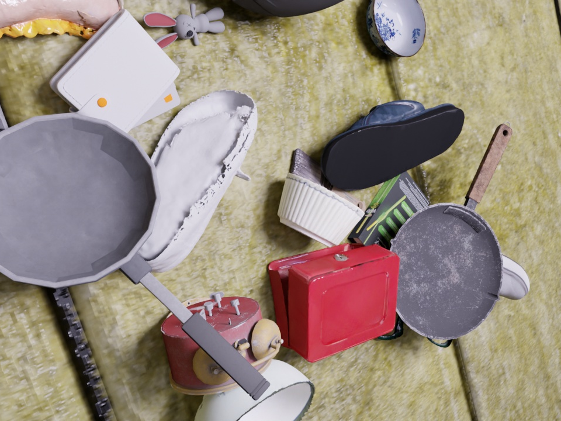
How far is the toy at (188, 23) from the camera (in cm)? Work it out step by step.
Edge pixels: (147, 25), (222, 9)
Real span parallel to the image plane: about 9.3 cm
Apparent span = sqrt((222 - 147)^2 + (25 - 9)^2) = 77 px
Focal length: about 540 px
Distance = focal length * real span / apparent span = 540 * 9.3 / 77 = 65.2 cm
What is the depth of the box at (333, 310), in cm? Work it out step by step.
Edge pixels: (272, 294), (397, 294)
Real span parallel to the image plane: about 17.0 cm
Apparent span = 397 - 272 = 125 px
Distance = focal length * real span / apparent span = 540 * 17.0 / 125 = 73.4 cm
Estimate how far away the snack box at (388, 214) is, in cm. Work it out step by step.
Edge pixels: (410, 176), (349, 240)
Real span parallel to the image plane: about 13.9 cm
Apparent span = sqrt((410 - 349)^2 + (240 - 176)^2) = 88 px
Distance = focal length * real span / apparent span = 540 * 13.9 / 88 = 85.3 cm
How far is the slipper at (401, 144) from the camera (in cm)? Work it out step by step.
Edge pixels: (324, 176), (458, 108)
Real span parallel to the image plane: about 22.9 cm
Apparent span = sqrt((458 - 324)^2 + (176 - 108)^2) = 150 px
Distance = focal length * real span / apparent span = 540 * 22.9 / 150 = 82.4 cm
